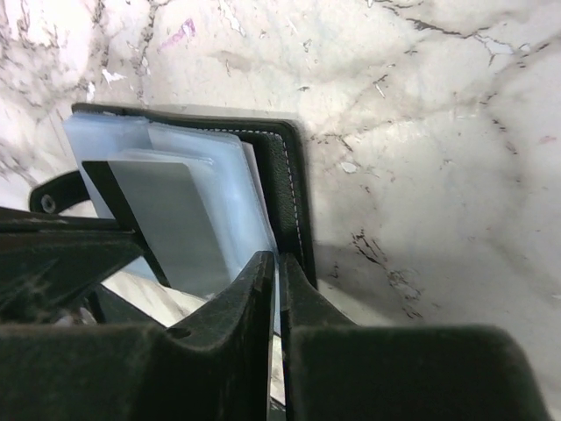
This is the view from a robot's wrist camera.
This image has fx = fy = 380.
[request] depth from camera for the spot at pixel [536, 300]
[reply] Roughly 98 millimeters from the viewpoint.
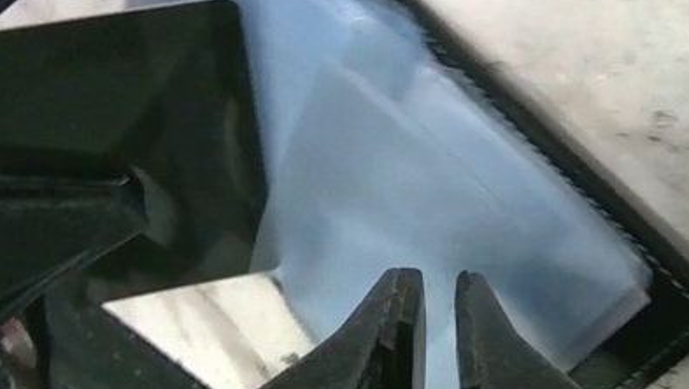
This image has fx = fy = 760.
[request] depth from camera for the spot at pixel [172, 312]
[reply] Roughly 282 millimeters from the viewpoint.
